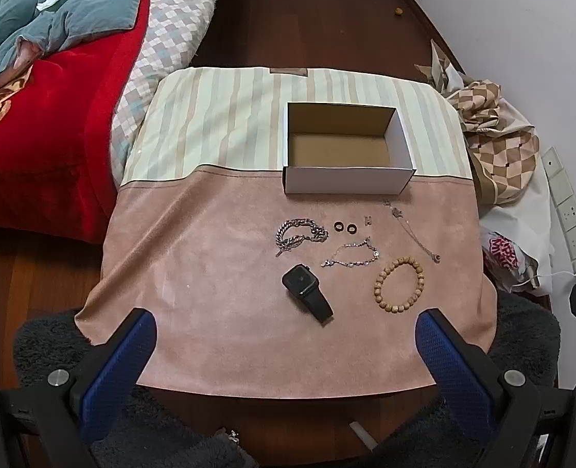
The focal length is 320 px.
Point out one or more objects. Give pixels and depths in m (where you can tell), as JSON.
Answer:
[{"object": "thin silver bracelet", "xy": [351, 255]}, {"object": "silver chain bracelet", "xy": [299, 229]}, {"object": "small cloth-covered table", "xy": [199, 280], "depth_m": 0.404}, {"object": "wooden bead bracelet", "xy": [400, 284]}, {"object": "thin chain", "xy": [412, 229]}, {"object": "tiny earring", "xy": [367, 220], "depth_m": 0.441}]

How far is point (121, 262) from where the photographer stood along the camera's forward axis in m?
0.387

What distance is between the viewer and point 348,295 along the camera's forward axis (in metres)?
0.403

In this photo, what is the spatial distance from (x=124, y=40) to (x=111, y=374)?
73.8 cm

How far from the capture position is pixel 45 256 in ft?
2.782

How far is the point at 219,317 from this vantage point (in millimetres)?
387

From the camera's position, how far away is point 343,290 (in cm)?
40.6

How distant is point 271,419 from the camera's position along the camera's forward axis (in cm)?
72.9

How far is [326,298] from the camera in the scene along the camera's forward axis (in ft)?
1.315

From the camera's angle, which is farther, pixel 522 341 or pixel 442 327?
pixel 522 341

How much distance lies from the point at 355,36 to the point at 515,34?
0.811 meters

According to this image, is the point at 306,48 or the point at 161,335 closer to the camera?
the point at 161,335

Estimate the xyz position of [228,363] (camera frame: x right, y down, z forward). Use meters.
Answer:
(-0.073, 0.161, 0.364)

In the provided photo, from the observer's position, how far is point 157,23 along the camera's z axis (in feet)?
1.973

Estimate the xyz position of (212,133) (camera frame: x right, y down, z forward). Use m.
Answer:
(-0.125, -0.165, 0.490)

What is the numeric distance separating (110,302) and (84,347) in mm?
77

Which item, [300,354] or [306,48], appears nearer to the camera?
[300,354]

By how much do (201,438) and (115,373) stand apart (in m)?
0.318
